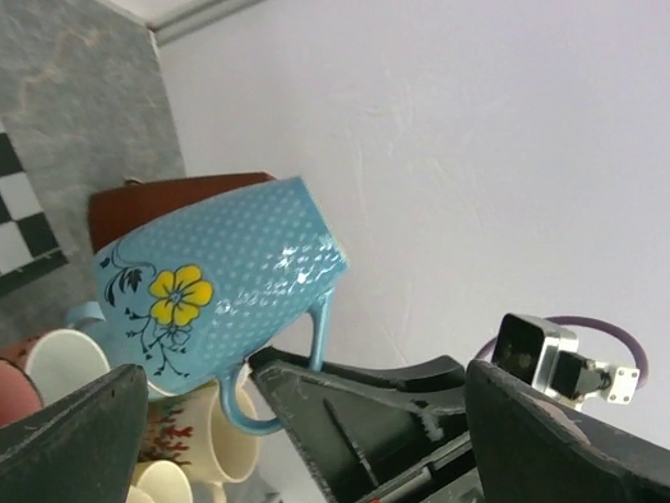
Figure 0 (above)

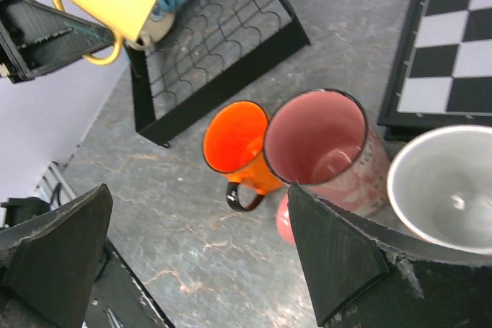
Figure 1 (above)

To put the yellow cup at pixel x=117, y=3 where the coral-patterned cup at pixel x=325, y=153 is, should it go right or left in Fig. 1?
Right.

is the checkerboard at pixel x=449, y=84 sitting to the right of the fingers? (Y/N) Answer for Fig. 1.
Y.

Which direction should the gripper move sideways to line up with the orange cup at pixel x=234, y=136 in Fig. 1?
Right.

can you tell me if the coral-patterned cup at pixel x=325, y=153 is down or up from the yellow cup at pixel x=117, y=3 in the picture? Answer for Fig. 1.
Down.

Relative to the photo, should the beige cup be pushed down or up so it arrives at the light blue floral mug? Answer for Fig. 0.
Up.

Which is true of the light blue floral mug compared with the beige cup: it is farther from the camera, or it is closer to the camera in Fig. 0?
Closer.

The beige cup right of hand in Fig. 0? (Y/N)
N.

